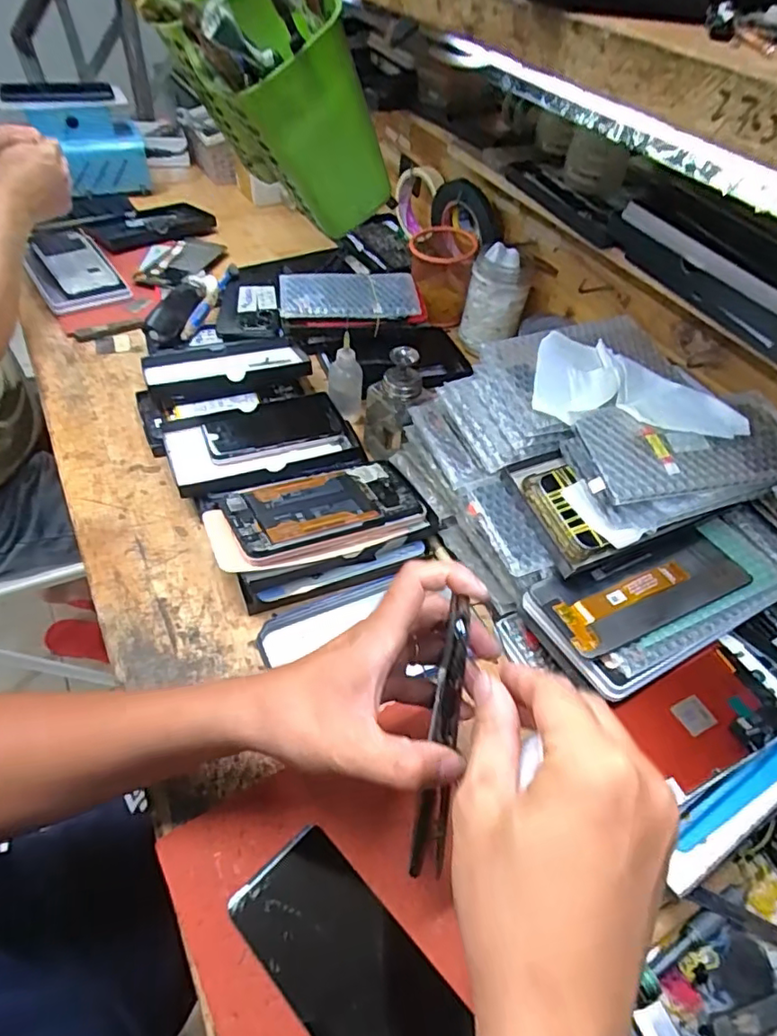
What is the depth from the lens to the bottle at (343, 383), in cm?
63.6
